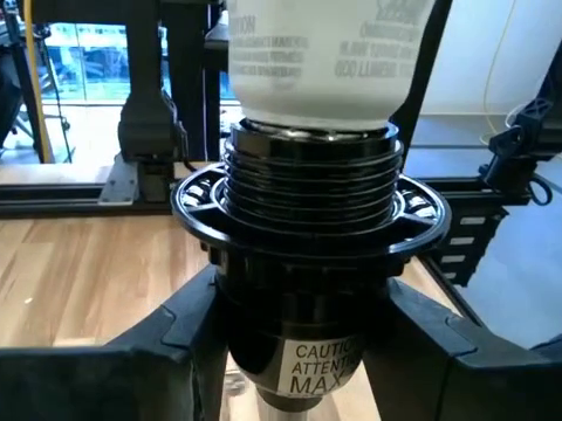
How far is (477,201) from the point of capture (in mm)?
637

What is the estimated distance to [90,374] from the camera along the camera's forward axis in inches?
1.36

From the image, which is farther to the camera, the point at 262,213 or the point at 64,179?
the point at 64,179

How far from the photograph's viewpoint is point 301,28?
64 millimetres

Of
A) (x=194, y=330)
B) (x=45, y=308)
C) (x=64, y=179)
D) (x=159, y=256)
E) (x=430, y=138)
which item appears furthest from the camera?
(x=430, y=138)

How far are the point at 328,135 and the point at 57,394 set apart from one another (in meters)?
0.058

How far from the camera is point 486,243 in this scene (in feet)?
2.240

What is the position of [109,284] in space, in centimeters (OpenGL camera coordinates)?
(-21.2, -9.1, -44.8)

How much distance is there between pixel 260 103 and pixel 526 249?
1843 millimetres

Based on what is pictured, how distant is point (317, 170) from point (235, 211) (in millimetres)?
20

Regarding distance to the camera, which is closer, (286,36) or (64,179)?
(286,36)

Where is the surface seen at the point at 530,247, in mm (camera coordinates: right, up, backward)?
(1019, -151, -1635)

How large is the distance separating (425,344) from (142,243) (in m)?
0.502

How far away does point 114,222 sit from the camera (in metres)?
0.549

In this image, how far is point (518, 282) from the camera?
1.426 m

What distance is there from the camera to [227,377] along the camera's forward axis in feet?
1.177

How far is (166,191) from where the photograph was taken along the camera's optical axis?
564 mm
